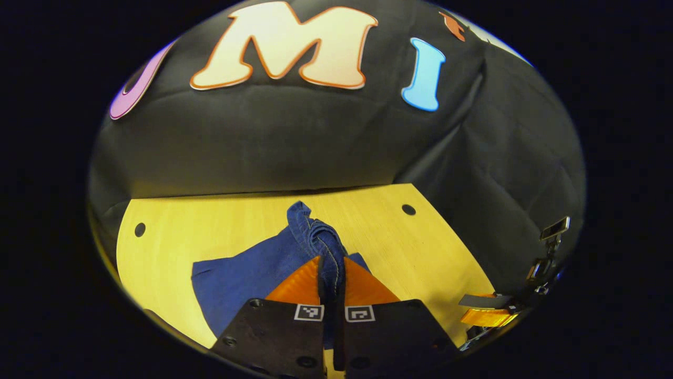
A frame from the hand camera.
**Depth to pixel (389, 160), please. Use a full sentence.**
The camera sees pixel (389, 160) at a depth of 45.0 cm.

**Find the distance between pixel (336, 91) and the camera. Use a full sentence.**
The distance from the camera to pixel (336, 91) is 27.1 cm.

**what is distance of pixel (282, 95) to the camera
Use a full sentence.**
Pixel (282, 95) has a depth from the camera of 24.3 cm.

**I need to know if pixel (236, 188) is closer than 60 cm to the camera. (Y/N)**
Y

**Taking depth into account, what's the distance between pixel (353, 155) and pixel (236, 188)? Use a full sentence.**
The real-world distance between pixel (353, 155) and pixel (236, 188) is approximately 30.7 cm.

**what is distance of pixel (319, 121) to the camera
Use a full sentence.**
From the viewpoint of this photo, pixel (319, 121) is 31.0 cm away.

